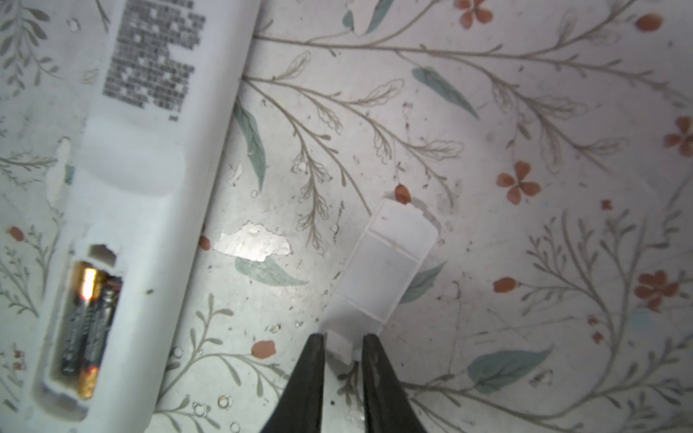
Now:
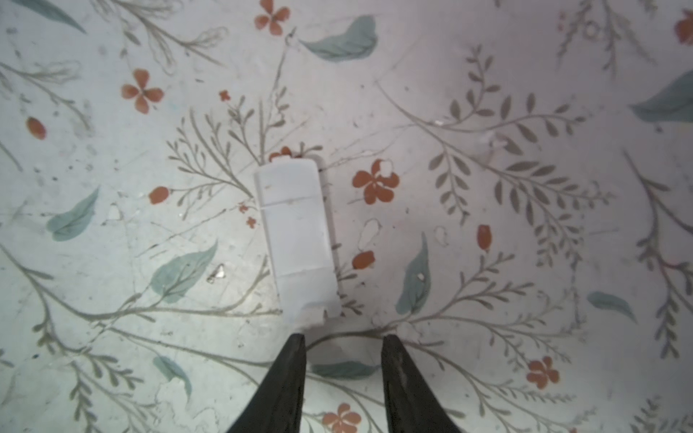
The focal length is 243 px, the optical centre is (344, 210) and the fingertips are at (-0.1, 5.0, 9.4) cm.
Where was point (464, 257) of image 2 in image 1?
out of view
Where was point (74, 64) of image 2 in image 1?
[458, 145]
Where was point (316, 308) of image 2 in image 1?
out of view
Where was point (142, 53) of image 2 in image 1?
[529, 147]
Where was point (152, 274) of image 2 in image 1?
[473, 359]
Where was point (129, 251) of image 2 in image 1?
[456, 331]
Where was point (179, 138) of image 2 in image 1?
[544, 235]
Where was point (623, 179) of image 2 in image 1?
out of view
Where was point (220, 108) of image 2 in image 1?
[597, 216]
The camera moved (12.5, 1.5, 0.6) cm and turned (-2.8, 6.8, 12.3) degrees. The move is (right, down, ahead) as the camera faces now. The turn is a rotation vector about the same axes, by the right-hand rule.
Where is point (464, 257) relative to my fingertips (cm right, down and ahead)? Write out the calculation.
In image 1: out of view, so can't triangulate
Depth by eye ~ 9.8 cm
Right of the camera = (x - centre x) * depth / focal length = (464 - 344) * 9.8 / 243 = 4.8 cm
Down from the camera = (y - centre y) * depth / focal length = (257 - 210) * 9.8 / 243 = 1.9 cm
Offset = (right, down, depth) - fingertips = (4.8, 1.9, 9.8) - (-0.1, 5.0, 9.4) = (4.9, -3.1, 0.4) cm
Between the fingers? no
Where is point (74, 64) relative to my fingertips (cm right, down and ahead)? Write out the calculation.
In image 1: (458, 145)
Lens distortion: small
With the camera's turn undone = (458, 145) rotated by (2.8, -6.8, -12.3) degrees = (409, 116)
Disparity in x = 409 - 74 = 335 px
Pixels from centre = 409 - 344 = 65 px
Depth = (focal length * move right - pixels from centre * move ahead) / disparity = (243 * 12.5 - 65 * 0.6) / 335 = (3037.5 - 39) / 335 = 2998.5 / 335 = 9.0 cm
Right of the camera ~ -10.0 cm
Down from the camera ~ -5.1 cm
Offset = (right, down, depth) - fingertips = (-10.0, -5.1, 9.0) - (-0.1, 5.0, 9.4) = (-9.9, -10.1, -0.4) cm
Between the fingers? no
